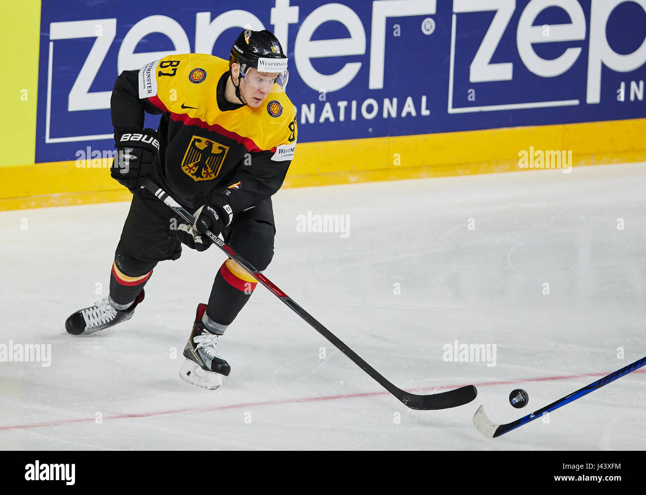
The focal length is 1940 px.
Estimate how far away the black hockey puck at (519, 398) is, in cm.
615.2
